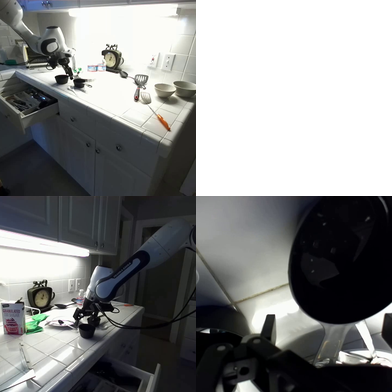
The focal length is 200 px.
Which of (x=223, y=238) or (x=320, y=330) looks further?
(x=320, y=330)

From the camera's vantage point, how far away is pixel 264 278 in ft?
0.57

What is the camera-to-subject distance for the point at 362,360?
0.754 feet

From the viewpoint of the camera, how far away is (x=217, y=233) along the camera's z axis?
0.15 meters

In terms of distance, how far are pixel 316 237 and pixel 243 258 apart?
6.1 cm

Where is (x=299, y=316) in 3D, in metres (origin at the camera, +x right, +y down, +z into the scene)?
(0.006, 0.023, 0.208)

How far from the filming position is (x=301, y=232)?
0.15 meters

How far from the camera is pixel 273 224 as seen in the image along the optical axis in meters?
0.15

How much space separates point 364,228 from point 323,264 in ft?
0.14

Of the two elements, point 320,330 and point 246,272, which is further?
point 320,330

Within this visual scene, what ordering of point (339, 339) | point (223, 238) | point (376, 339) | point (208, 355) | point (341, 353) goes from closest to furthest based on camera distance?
point (208, 355) < point (223, 238) < point (339, 339) < point (341, 353) < point (376, 339)

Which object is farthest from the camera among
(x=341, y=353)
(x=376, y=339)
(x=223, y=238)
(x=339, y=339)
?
(x=376, y=339)

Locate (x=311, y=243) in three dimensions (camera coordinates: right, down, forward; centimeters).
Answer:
(1.4, -4.0, 16.1)

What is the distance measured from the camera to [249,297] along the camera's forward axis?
0.604 feet

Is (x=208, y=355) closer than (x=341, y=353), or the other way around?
(x=208, y=355)

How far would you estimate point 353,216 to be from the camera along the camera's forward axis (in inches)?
6.00

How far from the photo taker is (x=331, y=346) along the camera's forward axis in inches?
6.87

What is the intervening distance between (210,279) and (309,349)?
141 millimetres

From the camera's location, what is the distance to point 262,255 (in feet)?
0.53

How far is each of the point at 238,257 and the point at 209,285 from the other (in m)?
0.04

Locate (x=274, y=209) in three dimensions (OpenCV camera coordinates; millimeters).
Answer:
(-14, -60, 143)

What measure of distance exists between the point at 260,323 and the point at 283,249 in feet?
0.28

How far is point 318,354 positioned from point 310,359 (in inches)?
3.18
